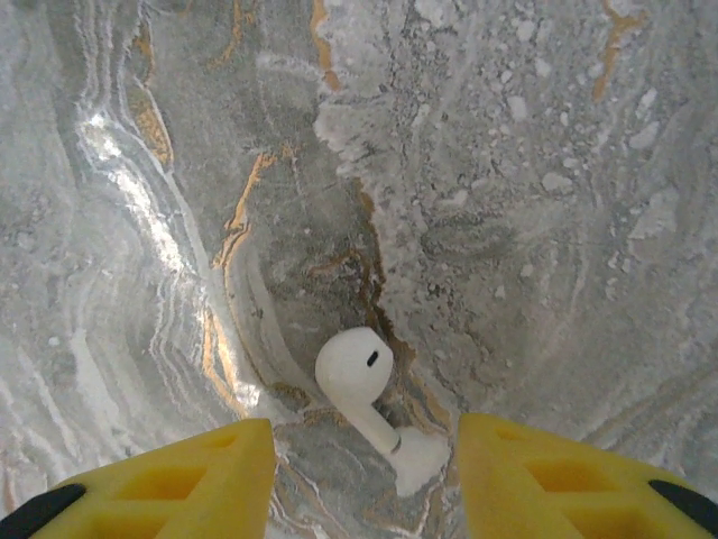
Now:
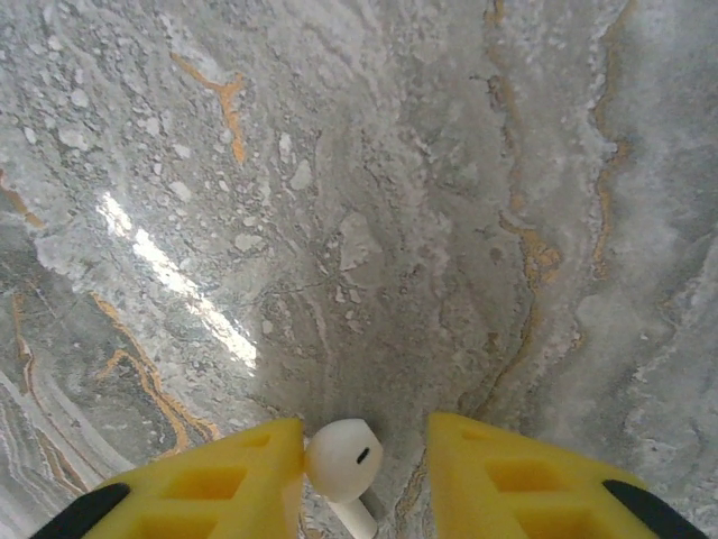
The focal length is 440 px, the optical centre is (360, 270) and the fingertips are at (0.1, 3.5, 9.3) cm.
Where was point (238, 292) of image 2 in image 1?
[517, 228]
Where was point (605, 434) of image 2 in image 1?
out of view
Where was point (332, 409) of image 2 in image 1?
[544, 364]
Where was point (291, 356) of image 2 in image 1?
[533, 304]
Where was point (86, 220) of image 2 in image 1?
[395, 102]
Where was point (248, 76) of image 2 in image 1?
[652, 18]
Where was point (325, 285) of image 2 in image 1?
[605, 247]
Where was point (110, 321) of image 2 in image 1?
[362, 217]
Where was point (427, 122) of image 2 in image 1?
out of view
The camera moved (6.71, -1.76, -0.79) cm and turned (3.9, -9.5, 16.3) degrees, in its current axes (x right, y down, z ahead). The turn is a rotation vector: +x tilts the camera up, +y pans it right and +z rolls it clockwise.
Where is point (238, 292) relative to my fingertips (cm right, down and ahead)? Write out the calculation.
In image 1: (517, 228)
Lens distortion: small
Corrected for the turn = (517, 228) rotated by (-3.9, 9.5, -16.3) degrees = (587, 200)
Shift in x = 587 - 238 = 349 px
Pixels from centre = 587 - 360 = 227 px
Depth = (focal length · move right - pixels from centre · move ahead) / shift = (440 · 6.71 - 227 · (-0.79)) / 349 = (2952.4 - (-179.33)) / 349 = 3131.73 / 349 = 9.0 cm
Right of the camera = (x - centre x) · depth / focal length = (238 - 360) · 9.0 / 440 = -2.5 cm
Down from the camera = (y - centre y) · depth / focal length = (292 - 270) · 9.0 / 440 = 0.5 cm
From the fingertips = (right, down, depth) - fingertips = (-2.5, 0.5, 9.0) - (0.1, 3.5, 9.3) = (-2.6, -3.0, -0.3) cm
Between the fingers? no
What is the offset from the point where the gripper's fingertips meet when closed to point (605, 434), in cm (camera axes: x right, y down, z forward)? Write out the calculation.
In image 1: out of view, so can't triangulate
Depth ≈ 8.9 cm
Right of the camera = (x - centre x) · depth / focal length = (605 - 360) · 8.9 / 440 = 5.0 cm
Down from the camera = (y - centre y) · depth / focal length = (434 - 270) · 8.9 / 440 = 3.3 cm
From the fingertips = (right, down, depth) - fingertips = (5.0, 3.3, 8.9) - (0.1, 3.5, 9.3) = (4.9, -0.2, -0.4) cm
Between the fingers? maybe
